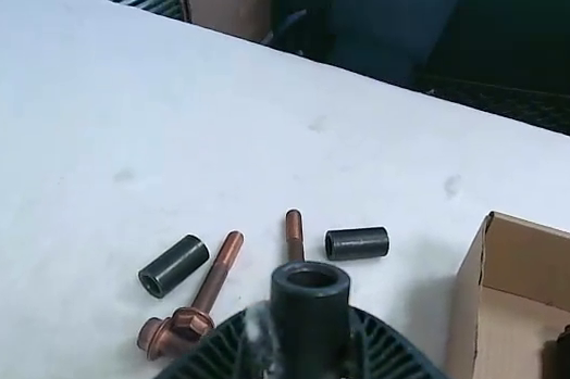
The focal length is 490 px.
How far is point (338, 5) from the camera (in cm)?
53.0
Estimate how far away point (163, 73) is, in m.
0.450
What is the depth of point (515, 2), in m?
0.579
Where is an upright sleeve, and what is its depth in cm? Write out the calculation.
Pixel: (305, 354)
Edges: (272, 342), (349, 342)
Size in the image = 349 - 272 = 77 px
Physical size ≈ 1.9 cm
Distance = focal length · physical size / size in the image = 490 · 1.9 / 77 = 12.1 cm
